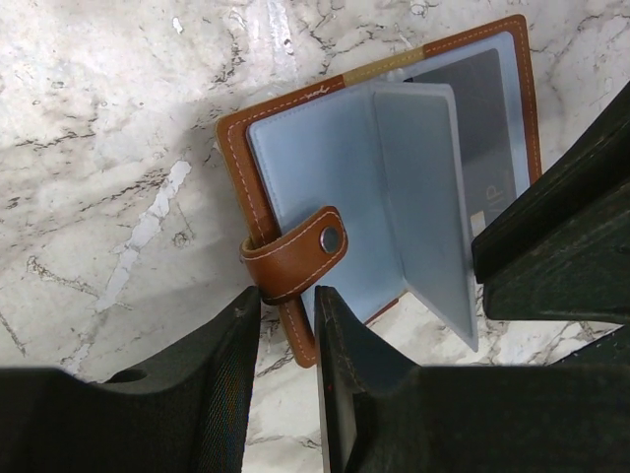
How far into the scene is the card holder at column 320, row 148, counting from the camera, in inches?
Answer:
6.2
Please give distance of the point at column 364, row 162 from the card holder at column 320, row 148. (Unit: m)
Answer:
0.021
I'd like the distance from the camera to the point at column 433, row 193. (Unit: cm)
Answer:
14.6
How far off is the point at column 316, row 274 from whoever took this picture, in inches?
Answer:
5.8
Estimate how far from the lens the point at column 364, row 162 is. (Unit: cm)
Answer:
16.8
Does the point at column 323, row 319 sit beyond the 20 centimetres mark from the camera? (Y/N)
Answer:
N.
